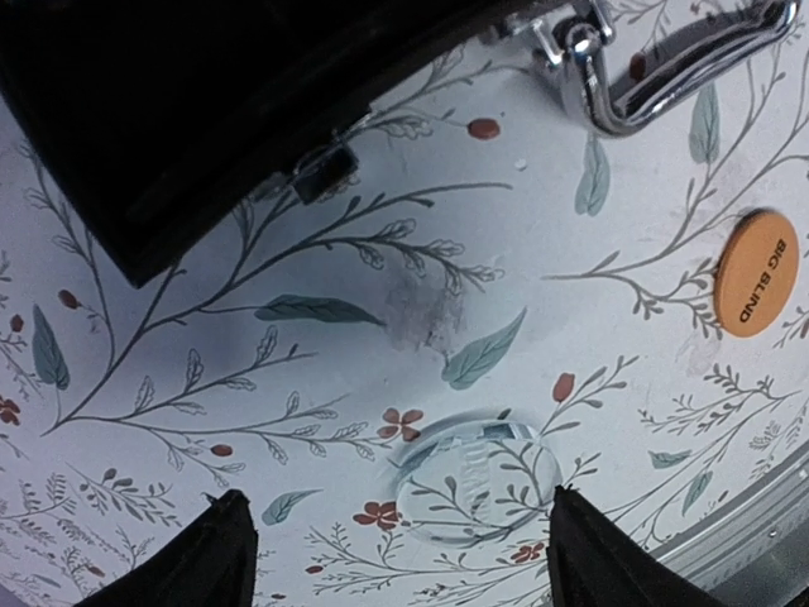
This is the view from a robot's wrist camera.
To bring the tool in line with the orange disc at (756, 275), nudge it right.
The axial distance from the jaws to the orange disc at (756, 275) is 4.9cm.
